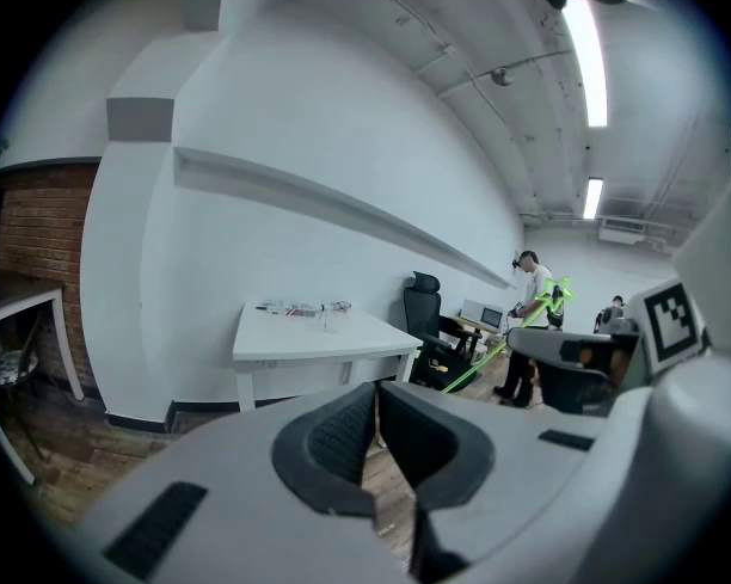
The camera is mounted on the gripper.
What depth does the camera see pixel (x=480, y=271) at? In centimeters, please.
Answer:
257.2 cm
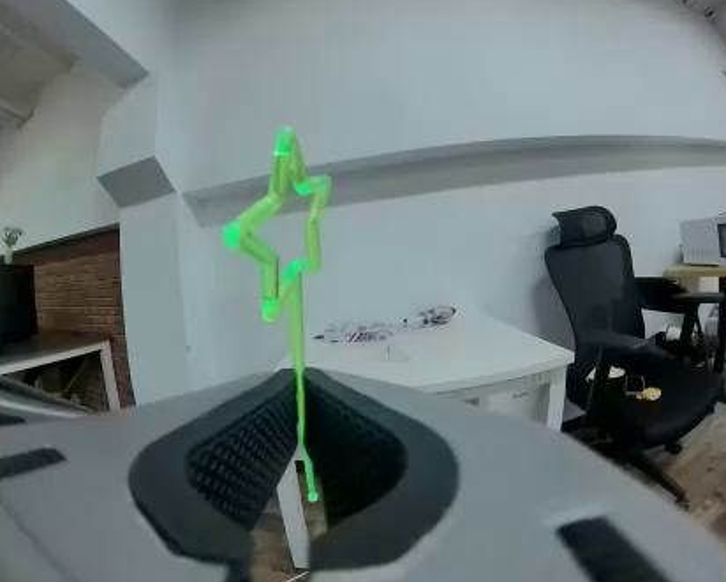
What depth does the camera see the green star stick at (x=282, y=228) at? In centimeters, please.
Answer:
121.0 cm
